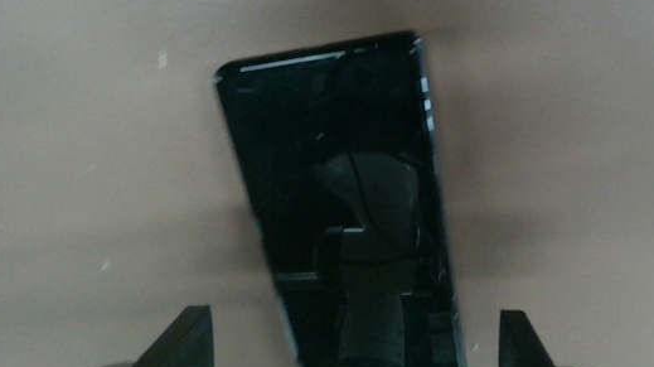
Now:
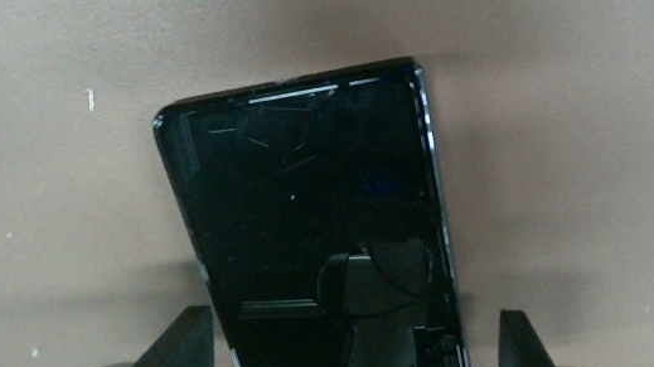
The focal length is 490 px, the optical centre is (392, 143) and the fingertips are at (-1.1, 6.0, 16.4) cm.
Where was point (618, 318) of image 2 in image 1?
[578, 252]
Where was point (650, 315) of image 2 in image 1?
[606, 250]
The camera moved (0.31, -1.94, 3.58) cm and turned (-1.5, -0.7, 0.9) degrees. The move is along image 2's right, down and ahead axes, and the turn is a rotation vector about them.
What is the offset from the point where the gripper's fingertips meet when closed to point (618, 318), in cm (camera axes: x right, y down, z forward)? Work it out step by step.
In image 1: (578, 252)
Lens distortion: small
Corrected for the turn = (578, 252) rotated by (1.5, 0.7, -0.9) degrees = (585, 236)
Shift in y = 236 - 318 = -82 px
Pixels from centre = 236 - 143 = 93 px
Depth = (focal length * move down - pixels from centre * move ahead) / shift = (490 * (-1.94) - 93 * 3.58) / (-82) = (-950.6 - 332.94) / (-82) = -1283.54 / (-82) = 15.7 cm
Right of the camera = (x - centre x) * depth / focal length = (618 - 392) * 15.7 / 490 = 7.2 cm
Down from the camera = (y - centre y) * depth / focal length = (318 - 143) * 15.7 / 490 = 5.6 cm
Offset = (right, down, depth) - fingertips = (7.2, 5.6, 15.7) - (-1.1, 6.0, 16.4) = (8.3, -0.4, -0.7) cm
Between the fingers? no
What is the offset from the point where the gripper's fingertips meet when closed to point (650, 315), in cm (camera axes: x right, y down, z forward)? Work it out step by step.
In image 1: (606, 250)
Lens distortion: small
Corrected for the turn = (606, 250) rotated by (1.5, 0.7, -0.9) degrees = (614, 234)
Shift in y = 234 - 315 = -81 px
Pixels from centre = 234 - 143 = 91 px
Depth = (focal length * move down - pixels from centre * move ahead) / shift = (490 * (-1.94) - 91 * 3.58) / (-81) = (-950.6 - 325.78) / (-81) = -1276.38 / (-81) = 15.8 cm
Right of the camera = (x - centre x) * depth / focal length = (650 - 392) * 15.8 / 490 = 8.3 cm
Down from the camera = (y - centre y) * depth / focal length = (315 - 143) * 15.8 / 490 = 5.5 cm
Offset = (right, down, depth) - fingertips = (8.3, 5.5, 15.8) - (-1.1, 6.0, 16.4) = (9.4, -0.5, -0.6) cm
Between the fingers? no
